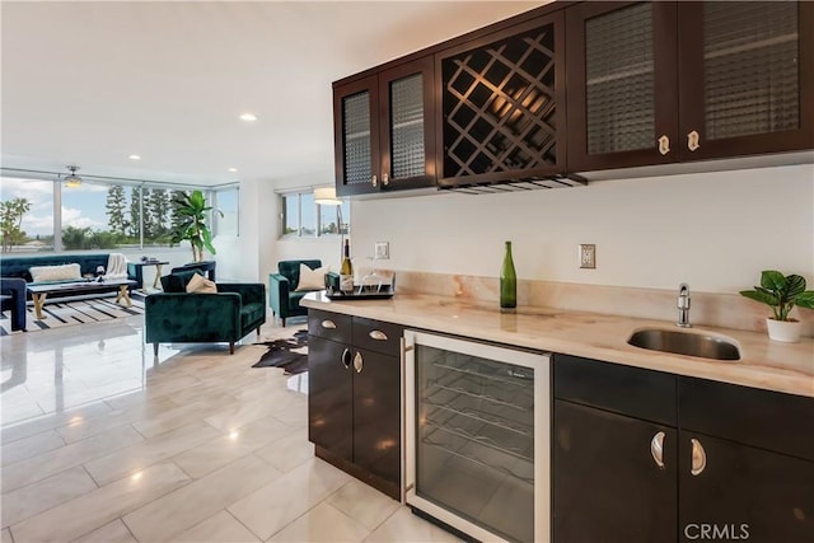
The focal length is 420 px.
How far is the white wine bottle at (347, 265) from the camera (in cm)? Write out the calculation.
Endpoints: (347, 237), (346, 292)
Real span ~ 34.5 cm
Span in the image = sqrt((347 - 346)**2 + (292 - 237)**2) = 55 px
Distance from the camera = focal length * real span / span in the image = 420 * 34.5 / 55 = 263.5 cm
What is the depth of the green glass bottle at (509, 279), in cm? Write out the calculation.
Endpoints: (508, 240), (508, 309)
Real span ~ 34.7 cm
Span in the image = 309 - 240 = 69 px
Distance from the camera = focal length * real span / span in the image = 420 * 34.7 / 69 = 211.2 cm
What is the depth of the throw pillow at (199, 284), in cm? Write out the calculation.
Endpoints: (185, 287), (217, 289)
Real span ~ 35.1 cm
Span in the image = sqrt((217 - 185)**2 + (289 - 287)**2) = 32 px
Distance from the camera = focal length * real span / span in the image = 420 * 35.1 / 32 = 460.7 cm
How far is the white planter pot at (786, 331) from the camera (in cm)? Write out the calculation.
Endpoints: (767, 329), (801, 332)
Real span ~ 12.0 cm
Span in the image = sqrt((801 - 767)**2 + (332 - 329)**2) = 34 px
Distance from the camera = focal length * real span / span in the image = 420 * 12.0 / 34 = 148.2 cm
